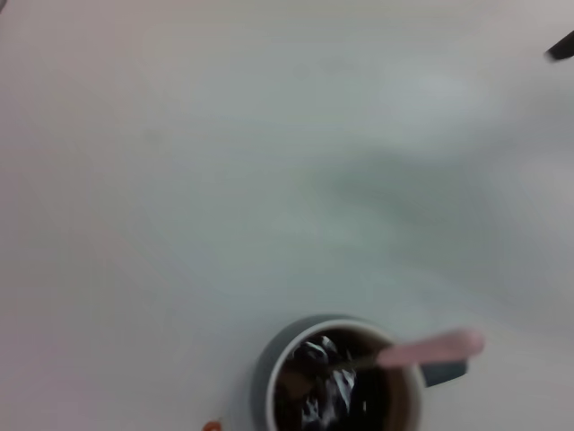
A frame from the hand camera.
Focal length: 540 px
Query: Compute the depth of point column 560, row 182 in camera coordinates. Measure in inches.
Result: roughly 15.5 inches
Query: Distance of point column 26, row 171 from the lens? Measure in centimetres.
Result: roughly 36.9 centimetres
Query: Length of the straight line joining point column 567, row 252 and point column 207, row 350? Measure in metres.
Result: roughly 0.253 metres
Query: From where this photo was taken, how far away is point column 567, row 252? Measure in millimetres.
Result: roughly 381 millimetres
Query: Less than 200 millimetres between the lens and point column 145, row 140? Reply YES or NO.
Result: NO
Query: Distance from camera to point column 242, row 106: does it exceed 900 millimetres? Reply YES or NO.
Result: NO
